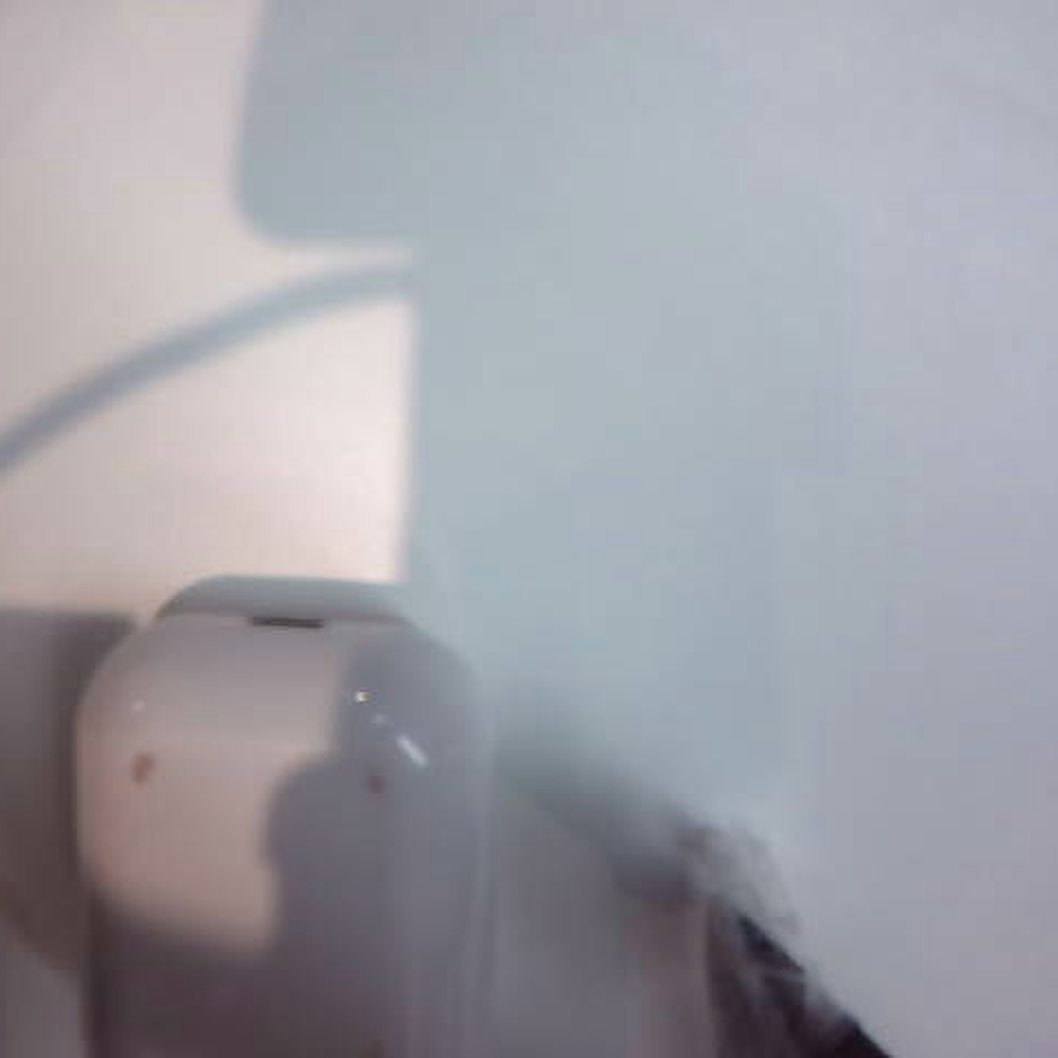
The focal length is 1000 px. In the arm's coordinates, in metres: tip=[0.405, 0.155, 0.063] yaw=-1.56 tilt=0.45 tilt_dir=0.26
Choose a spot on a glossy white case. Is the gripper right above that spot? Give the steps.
Glossy white case: pixel (281, 805)
Where the gripper would land: (317, 907)
Gap right in the picture ~ -0.004 m
Gap up in the picture ~ 0.010 m
Picture right, in the arm's axes = (cos(yaw), sin(yaw)) = (cos(-1.56), sin(-1.56)) = (0.011, -1.000)
Picture up, in the arm's axes = (-sin(yaw), cos(yaw)) = (1.000, 0.011)
Move = gap right * picture right + gap up * picture up = -0.004 * (0.011, -1.000) + 0.010 * (1.000, 0.011) = (0.010, 0.004) m
Target = tip + move = (0.405, 0.155) + (0.010, 0.004) = (0.415, 0.159) m
Length of the move = sqrt(0.010**2 + 0.004**2) = 0.011 m
Lined up (within 0.02 m)? 0.011 < 0.02, so yes
